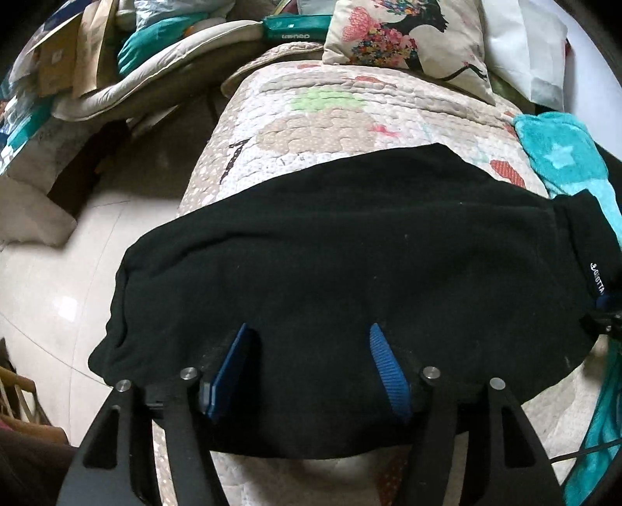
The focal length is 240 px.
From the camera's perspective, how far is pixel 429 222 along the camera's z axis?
13.8 centimetres

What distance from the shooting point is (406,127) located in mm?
235

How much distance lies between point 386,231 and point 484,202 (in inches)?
3.89

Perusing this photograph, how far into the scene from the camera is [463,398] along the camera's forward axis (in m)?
0.06

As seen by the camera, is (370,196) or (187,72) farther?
(187,72)

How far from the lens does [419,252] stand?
0.13 meters

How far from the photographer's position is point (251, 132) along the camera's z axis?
0.739 feet

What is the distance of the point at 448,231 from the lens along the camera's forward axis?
13.4 cm

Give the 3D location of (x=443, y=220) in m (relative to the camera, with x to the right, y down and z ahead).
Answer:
(0.087, -0.027, 0.138)

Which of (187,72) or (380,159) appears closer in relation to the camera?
(380,159)

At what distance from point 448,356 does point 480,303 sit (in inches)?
1.64

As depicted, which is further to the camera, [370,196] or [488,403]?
[370,196]

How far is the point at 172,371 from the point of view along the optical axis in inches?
4.19

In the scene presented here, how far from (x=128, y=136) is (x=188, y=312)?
4.457 feet

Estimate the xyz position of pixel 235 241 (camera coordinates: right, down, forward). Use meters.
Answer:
(-0.045, -0.012, 0.139)

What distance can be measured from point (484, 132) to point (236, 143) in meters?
0.36

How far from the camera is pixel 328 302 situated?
12.2 centimetres

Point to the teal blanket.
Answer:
(563,156)
